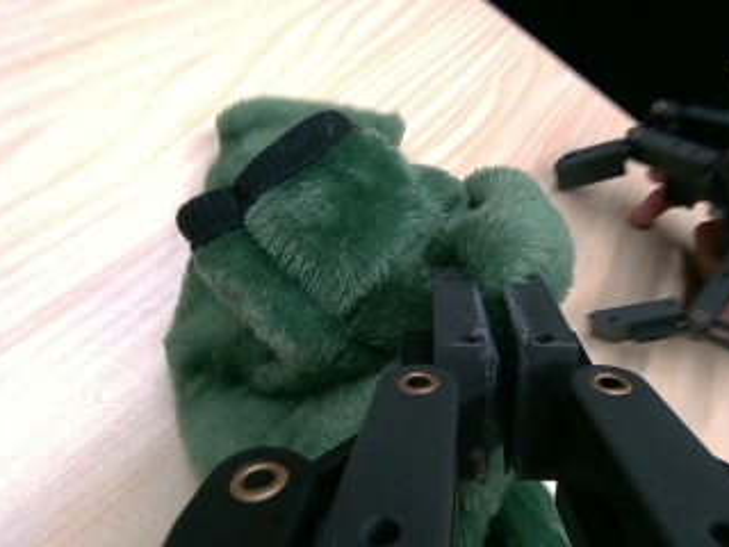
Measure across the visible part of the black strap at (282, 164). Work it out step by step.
Real size: about 5.1 cm
Opposite edges: (185, 234), (347, 119)
Apparent size = sqrt((347 - 185)^2 + (234 - 119)^2) = 199 px
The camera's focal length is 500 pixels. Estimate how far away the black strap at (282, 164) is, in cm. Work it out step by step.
Depth = focal length * real size / apparent size = 500 * 5.1 / 199 = 12.8 cm
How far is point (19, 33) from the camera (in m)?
0.199
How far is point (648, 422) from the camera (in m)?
0.063
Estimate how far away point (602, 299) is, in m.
0.266
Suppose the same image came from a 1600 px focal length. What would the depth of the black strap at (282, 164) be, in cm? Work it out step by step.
Depth = focal length * real size / apparent size = 1600 * 5.1 / 199 = 41.0 cm
